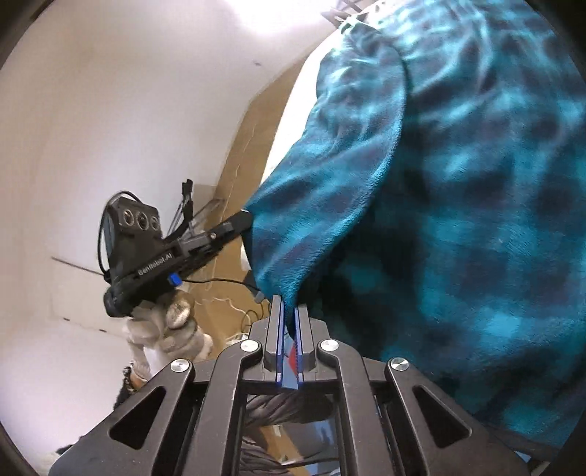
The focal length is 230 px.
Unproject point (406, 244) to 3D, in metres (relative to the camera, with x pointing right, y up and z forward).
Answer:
(0.092, -0.001, 0.156)

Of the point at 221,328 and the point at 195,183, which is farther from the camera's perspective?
the point at 195,183

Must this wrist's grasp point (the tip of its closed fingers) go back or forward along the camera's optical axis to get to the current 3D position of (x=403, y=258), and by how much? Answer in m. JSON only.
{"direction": "forward", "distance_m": 0.026}

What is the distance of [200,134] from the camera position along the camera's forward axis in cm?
209.7

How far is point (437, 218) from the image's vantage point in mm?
139

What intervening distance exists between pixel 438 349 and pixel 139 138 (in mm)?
2577

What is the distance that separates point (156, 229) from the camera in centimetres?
23.0

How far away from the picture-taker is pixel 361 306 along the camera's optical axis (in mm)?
172

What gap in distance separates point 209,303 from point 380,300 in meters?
1.619

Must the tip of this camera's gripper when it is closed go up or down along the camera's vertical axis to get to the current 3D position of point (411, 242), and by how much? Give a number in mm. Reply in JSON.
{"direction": "up", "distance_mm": 37}

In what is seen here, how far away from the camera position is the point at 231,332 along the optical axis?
3.845ft

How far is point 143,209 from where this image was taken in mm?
217

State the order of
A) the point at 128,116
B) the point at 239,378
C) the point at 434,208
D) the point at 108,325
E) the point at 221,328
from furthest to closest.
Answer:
1. the point at 108,325
2. the point at 128,116
3. the point at 221,328
4. the point at 434,208
5. the point at 239,378

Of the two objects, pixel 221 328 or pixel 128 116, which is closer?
pixel 221 328

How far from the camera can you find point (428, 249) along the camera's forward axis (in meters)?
0.140

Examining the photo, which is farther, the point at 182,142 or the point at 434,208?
the point at 182,142

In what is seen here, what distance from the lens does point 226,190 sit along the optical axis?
76.69 inches

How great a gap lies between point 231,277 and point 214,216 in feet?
2.975

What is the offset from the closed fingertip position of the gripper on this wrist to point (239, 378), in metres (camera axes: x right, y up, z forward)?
(-0.017, -0.008, -0.067)

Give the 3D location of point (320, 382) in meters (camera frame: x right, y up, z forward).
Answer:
(0.011, -0.049, 0.066)

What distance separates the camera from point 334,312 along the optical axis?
0.191m

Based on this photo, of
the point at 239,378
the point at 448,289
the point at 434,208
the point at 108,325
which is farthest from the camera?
the point at 108,325

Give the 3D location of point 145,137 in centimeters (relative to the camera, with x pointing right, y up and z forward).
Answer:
(-146.8, 108.6, 178.2)

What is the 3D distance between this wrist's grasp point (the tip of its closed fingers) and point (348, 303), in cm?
7.5

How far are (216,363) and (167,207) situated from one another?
2.441 metres

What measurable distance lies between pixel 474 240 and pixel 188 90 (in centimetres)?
265.3

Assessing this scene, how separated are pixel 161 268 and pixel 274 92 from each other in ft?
6.740
